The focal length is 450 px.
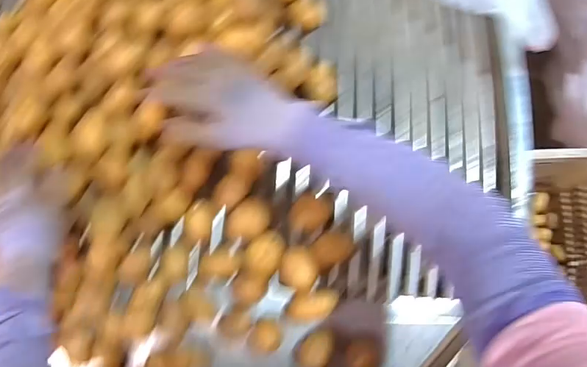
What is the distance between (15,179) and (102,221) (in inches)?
5.62

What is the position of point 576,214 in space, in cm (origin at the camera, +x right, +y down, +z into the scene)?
(72.5, 7.0, 97.4)

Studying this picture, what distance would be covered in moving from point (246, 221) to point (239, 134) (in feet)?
0.589

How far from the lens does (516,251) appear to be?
315 mm

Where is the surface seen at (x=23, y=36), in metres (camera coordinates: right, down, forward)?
(-0.392, -0.226, 0.560)

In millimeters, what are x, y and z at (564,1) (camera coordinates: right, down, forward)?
(828, -521, 1082)

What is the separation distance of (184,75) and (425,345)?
0.473 meters

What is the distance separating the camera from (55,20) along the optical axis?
0.562 meters

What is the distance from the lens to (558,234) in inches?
40.53

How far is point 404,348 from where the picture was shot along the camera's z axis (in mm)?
589

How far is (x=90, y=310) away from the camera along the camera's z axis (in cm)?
54.3

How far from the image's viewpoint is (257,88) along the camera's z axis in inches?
17.62

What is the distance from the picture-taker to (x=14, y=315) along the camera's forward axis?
0.338m

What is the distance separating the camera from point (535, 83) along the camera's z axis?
1202 millimetres

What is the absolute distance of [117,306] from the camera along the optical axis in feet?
1.926
